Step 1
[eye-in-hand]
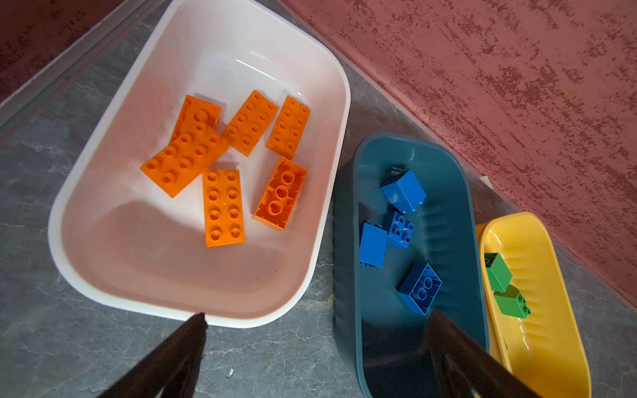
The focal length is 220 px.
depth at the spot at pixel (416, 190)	280 millimetres.
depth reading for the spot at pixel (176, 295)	161 millimetres.
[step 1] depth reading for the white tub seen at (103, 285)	131 millimetres.
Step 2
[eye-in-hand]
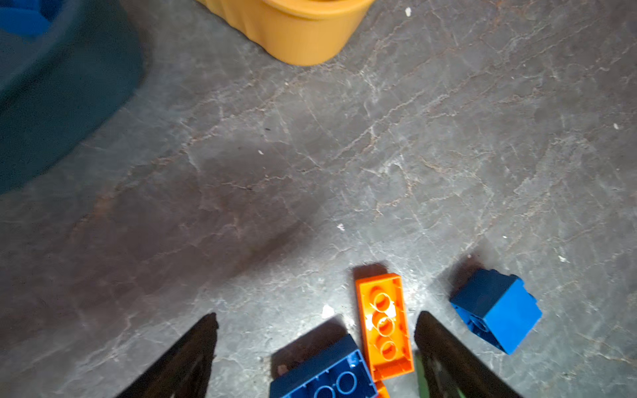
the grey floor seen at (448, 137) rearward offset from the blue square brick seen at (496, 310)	37 millimetres.
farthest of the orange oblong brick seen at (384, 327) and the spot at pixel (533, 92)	The spot at pixel (533, 92).
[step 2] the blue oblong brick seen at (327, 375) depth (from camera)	150 millimetres.
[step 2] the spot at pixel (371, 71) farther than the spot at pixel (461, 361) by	117 millimetres.
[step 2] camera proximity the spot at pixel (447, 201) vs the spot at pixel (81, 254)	The spot at pixel (81, 254).
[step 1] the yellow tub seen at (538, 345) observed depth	337 millimetres.
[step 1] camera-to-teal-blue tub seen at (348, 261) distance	203 millimetres.
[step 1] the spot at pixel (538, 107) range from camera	289 millimetres.
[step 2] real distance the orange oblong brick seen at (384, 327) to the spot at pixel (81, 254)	211 millimetres.
